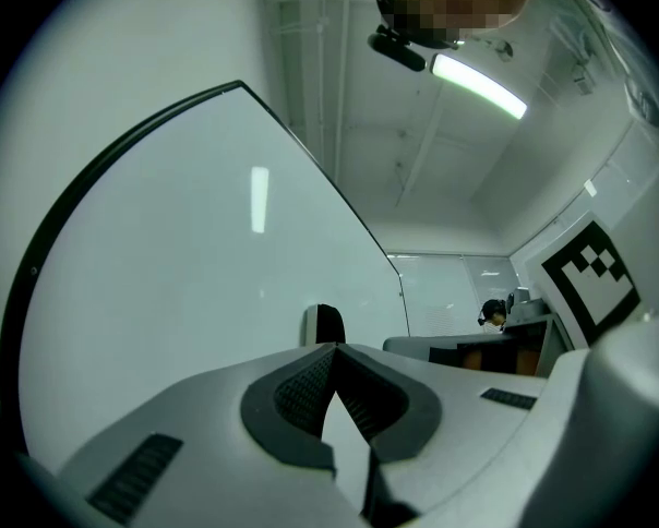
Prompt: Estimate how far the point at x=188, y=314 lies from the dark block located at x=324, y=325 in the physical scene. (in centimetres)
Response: 15.9

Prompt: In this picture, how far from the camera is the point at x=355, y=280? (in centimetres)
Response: 41.7

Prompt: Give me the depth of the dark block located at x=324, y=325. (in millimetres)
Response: 216

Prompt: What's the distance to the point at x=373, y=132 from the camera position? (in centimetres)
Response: 179.8

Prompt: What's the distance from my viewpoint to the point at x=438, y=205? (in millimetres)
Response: 2527

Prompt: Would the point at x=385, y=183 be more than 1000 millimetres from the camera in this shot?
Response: yes

